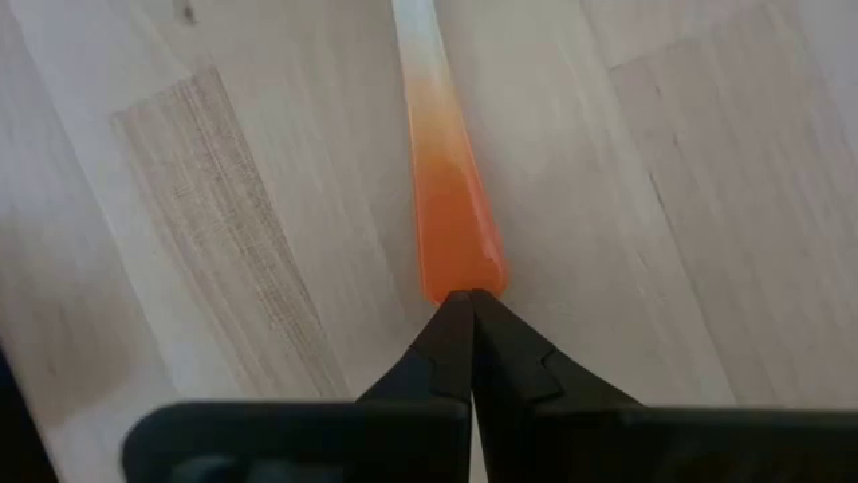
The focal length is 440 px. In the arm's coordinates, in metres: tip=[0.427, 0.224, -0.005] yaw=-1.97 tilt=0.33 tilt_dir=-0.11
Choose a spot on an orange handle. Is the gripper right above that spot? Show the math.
Orange handle: pixel (463, 266)
Going straight down, the gripper lands at: (470, 314)
Error right in the picture ≈ -0.001 m
Error up in the picture ≈ 0.014 m
Picture right, in the arm's axes = (cos(yaw), sin(yaw)) = (cos(-1.97), sin(-1.97)) = (-0.389, -0.921)
Picture up, in the arm's axes = (-sin(yaw), cos(yaw)) = (0.921, -0.389)
Move = error right × picture right + error up × picture up = -0.001 × (-0.389, -0.921) + 0.014 × (0.921, -0.389) = (0.013, -0.005) m
Goal = tip + move = (0.427, 0.224) + (0.013, -0.005) = (0.440, 0.219) m
Distance to move = √(0.013² + (-0.005)²) = 0.014 m
Lined up (within 0.02 m)? 0.014 < 0.02, so yes
